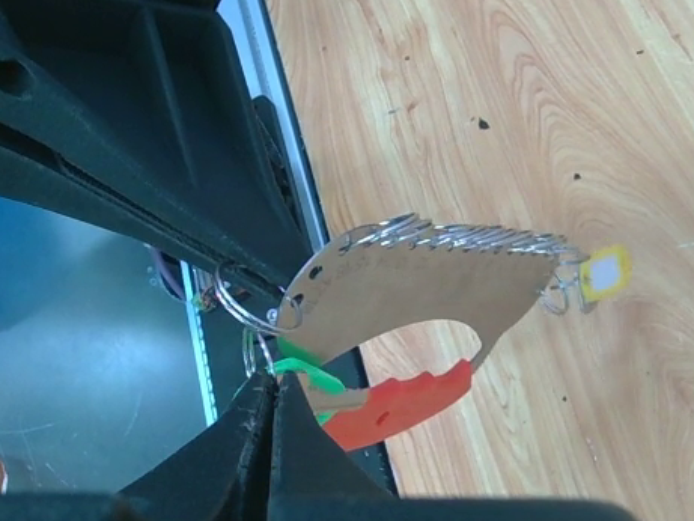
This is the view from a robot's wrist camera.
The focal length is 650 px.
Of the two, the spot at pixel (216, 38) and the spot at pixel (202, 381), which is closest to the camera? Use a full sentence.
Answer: Comparing the spot at pixel (216, 38) and the spot at pixel (202, 381), the smaller distance from the camera belongs to the spot at pixel (216, 38).
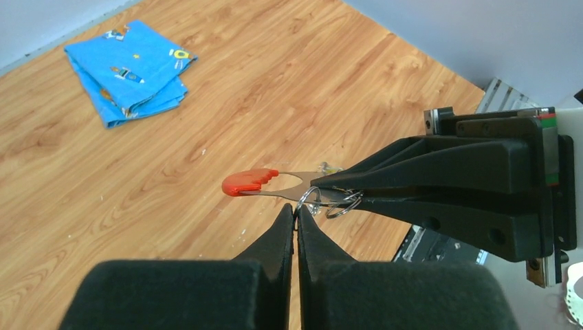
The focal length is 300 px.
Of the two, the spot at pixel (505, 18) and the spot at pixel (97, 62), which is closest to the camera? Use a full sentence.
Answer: Comparing the spot at pixel (505, 18) and the spot at pixel (97, 62), the smaller distance from the camera belongs to the spot at pixel (97, 62).
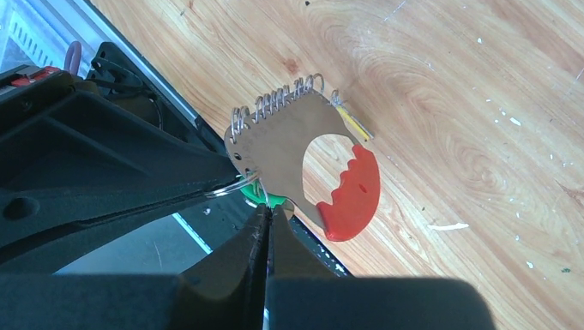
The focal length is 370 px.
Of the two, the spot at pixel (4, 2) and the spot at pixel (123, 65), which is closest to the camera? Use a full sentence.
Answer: Comparing the spot at pixel (4, 2) and the spot at pixel (123, 65), the smaller distance from the camera belongs to the spot at pixel (123, 65).
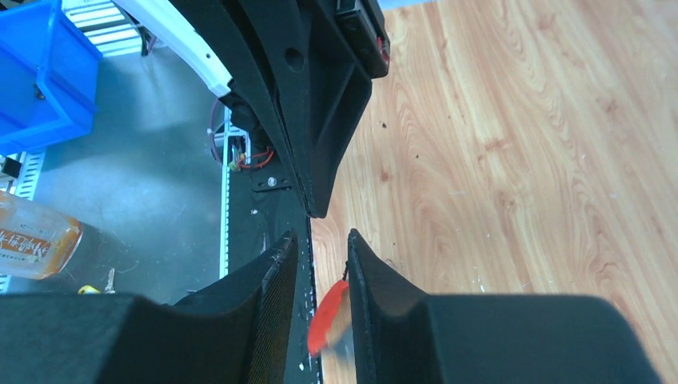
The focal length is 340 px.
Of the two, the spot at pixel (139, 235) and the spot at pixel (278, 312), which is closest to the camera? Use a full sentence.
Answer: Comparing the spot at pixel (139, 235) and the spot at pixel (278, 312), the smaller distance from the camera belongs to the spot at pixel (278, 312).
